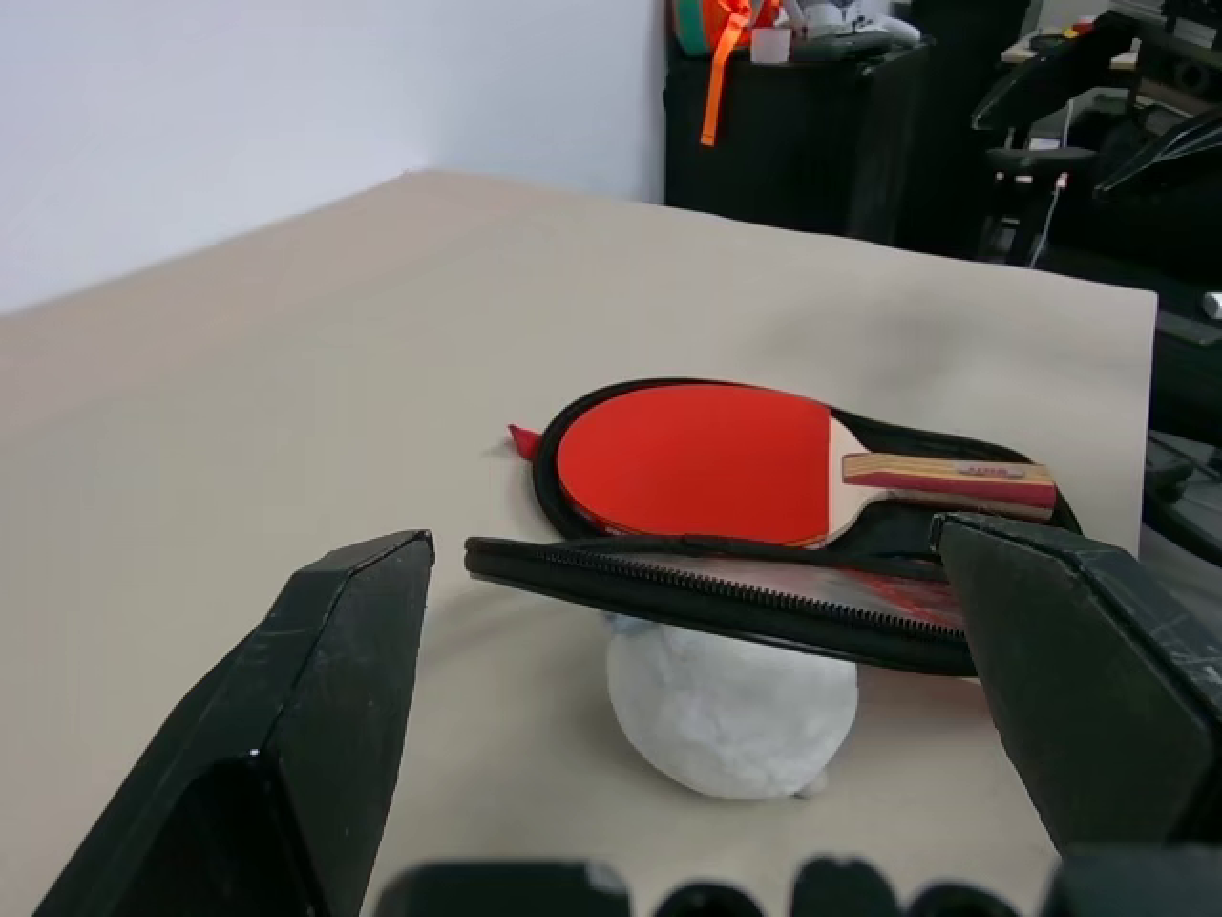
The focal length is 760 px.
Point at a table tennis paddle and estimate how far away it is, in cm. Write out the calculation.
Location: (783, 472)
Opposite edges: (558, 450), (1054, 486)
Span in the image = √((1054 - 558)² + (486 - 450)²) = 497 px
Physical span ≈ 23.9 cm
Distance from the camera = focal length × physical span / span in the image = 760 × 23.9 / 497 = 36.5 cm
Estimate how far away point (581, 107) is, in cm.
108.1
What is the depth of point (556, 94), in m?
1.024
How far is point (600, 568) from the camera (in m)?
0.174
